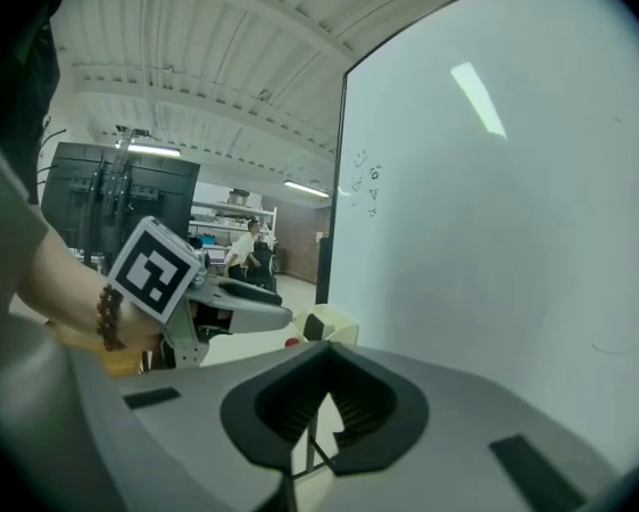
The estimated depth of the surface at (396, 193) from the camera is 26.0 cm.
The estimated depth of the surface at (432, 193) from the camera is 20.6 cm.
The estimated depth of the surface at (475, 166) from the camera is 15.1 cm.
The estimated depth of the surface at (340, 196) from the camera is 39.2 cm.
The estimated depth of the surface at (296, 181) from the camera is 381.7 cm.
The estimated depth of the surface at (403, 314) from the camera is 24.0 cm.
